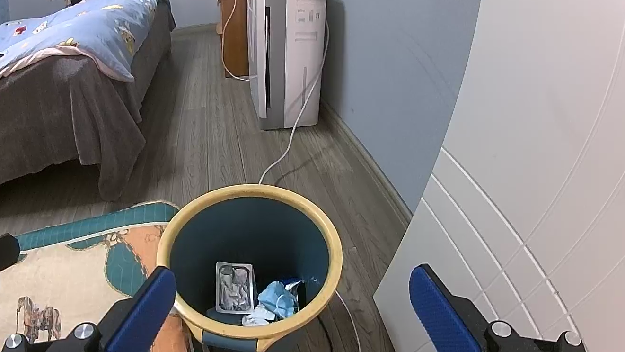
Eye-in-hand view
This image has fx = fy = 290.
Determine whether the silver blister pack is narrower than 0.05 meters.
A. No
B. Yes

A.

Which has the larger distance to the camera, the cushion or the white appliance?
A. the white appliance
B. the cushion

A.

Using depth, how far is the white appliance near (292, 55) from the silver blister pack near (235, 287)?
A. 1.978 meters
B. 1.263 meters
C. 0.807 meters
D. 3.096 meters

C.

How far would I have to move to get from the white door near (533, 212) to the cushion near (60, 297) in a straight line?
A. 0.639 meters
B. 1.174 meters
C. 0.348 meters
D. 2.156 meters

A.

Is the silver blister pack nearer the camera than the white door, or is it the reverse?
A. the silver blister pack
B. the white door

B.

